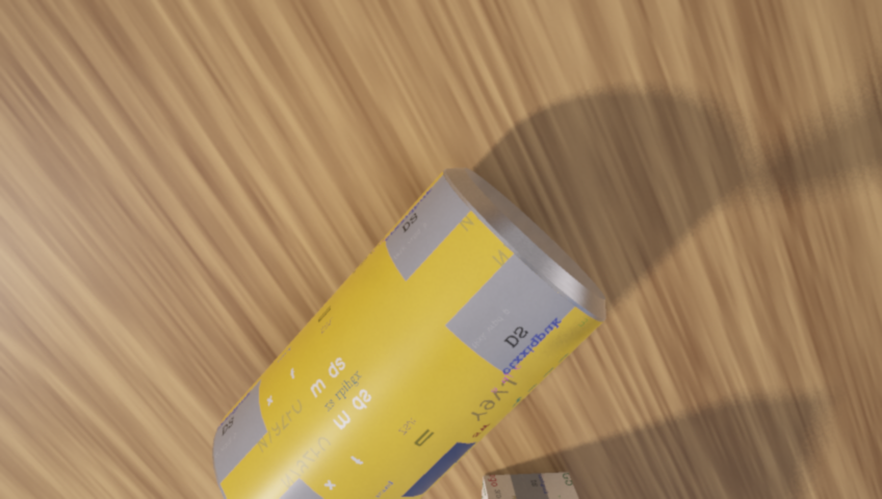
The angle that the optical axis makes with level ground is 69 deg.
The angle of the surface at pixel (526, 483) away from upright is 0 deg.
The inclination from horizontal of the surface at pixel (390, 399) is 17 deg.
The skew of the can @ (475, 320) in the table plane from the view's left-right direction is 48 deg.
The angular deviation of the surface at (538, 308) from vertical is 87 deg.
